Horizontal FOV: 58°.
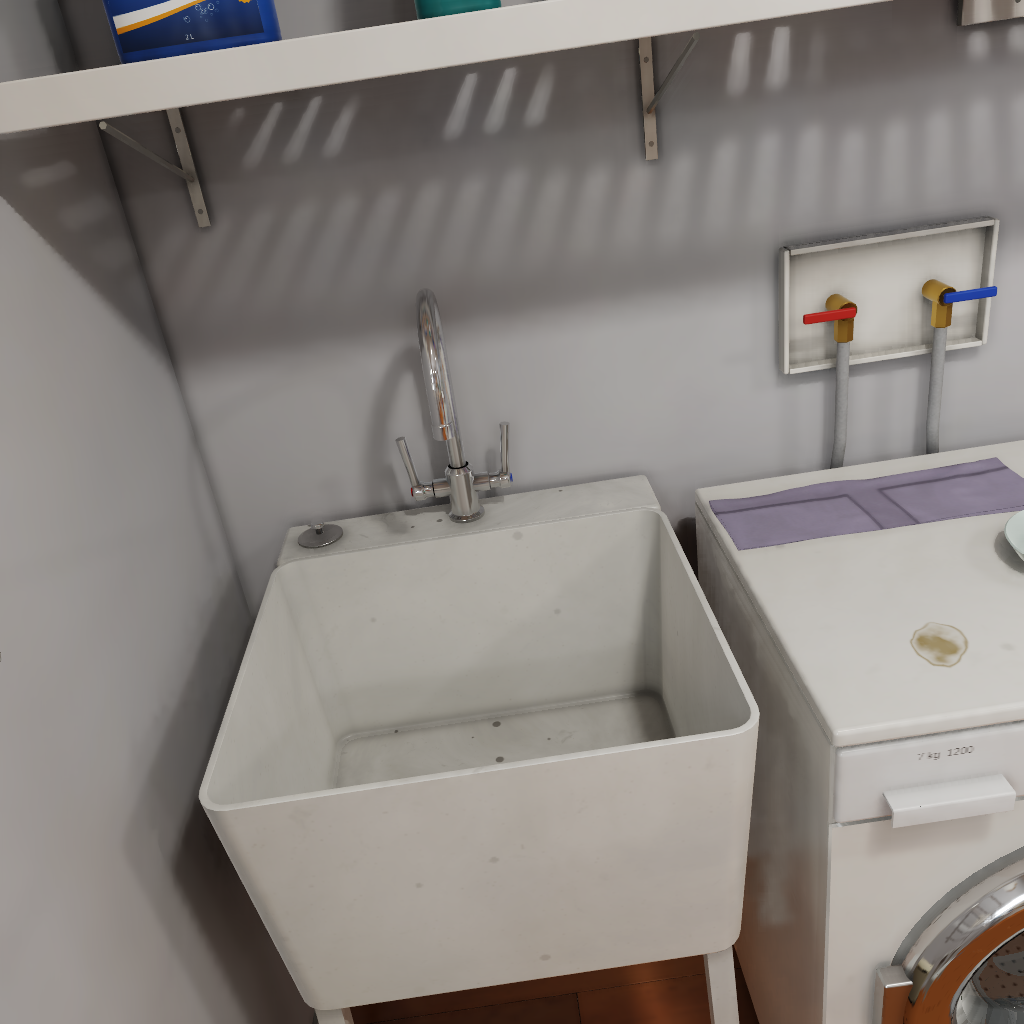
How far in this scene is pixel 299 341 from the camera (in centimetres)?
129.8

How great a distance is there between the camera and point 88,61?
1126mm

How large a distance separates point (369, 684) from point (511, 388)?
1.630 ft

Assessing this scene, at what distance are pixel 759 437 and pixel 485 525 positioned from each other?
0.450 m

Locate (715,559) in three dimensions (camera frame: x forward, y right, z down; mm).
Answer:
(1287, 286, 67)

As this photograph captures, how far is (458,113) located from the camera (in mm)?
1179

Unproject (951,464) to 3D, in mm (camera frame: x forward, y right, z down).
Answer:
(1323, 635, -69)

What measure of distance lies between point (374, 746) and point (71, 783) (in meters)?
0.586

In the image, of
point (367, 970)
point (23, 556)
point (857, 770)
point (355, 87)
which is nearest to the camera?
point (23, 556)

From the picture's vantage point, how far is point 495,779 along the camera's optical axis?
88.2cm

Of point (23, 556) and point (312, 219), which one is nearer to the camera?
point (23, 556)

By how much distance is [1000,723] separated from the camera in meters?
0.890

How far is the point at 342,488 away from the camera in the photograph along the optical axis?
1.405m

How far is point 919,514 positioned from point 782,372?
297 mm

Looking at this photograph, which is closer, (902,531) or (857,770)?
(857,770)

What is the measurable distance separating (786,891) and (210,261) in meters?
1.119

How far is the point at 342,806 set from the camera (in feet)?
2.905

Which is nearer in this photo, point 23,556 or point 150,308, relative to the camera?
point 23,556

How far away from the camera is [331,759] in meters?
1.367

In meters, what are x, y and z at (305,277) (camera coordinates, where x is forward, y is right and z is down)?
(1.259, -0.284, -0.323)

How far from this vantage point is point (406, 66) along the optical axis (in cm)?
81.1

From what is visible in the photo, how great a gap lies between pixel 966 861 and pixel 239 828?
0.752 m

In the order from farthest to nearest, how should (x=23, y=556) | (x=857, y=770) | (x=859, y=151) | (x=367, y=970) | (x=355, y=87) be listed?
(x=859, y=151) → (x=355, y=87) → (x=367, y=970) → (x=857, y=770) → (x=23, y=556)
